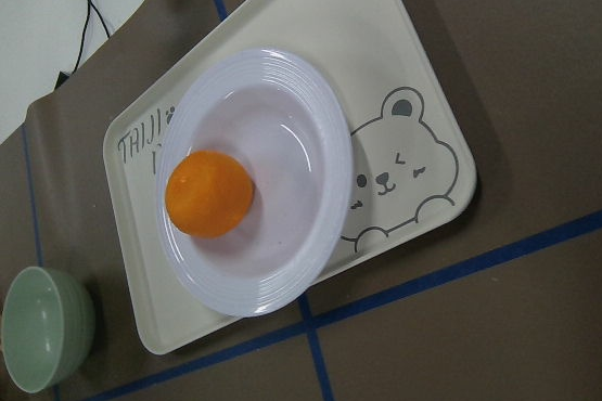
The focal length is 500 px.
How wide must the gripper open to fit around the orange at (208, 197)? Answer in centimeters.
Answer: 7.6 cm, roughly.
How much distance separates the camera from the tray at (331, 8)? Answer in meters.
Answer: Its depth is about 0.424 m.
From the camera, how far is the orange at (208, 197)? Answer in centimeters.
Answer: About 41.7 cm from the camera.
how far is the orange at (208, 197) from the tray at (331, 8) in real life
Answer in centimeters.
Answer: About 19.0 cm, straight-line.
